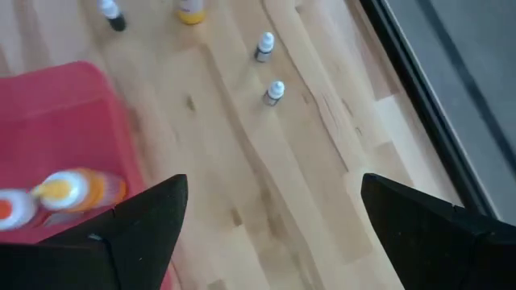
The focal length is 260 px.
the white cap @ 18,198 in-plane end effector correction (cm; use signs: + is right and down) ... [-18.2, 4.6]
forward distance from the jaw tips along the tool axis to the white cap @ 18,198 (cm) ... 6.6
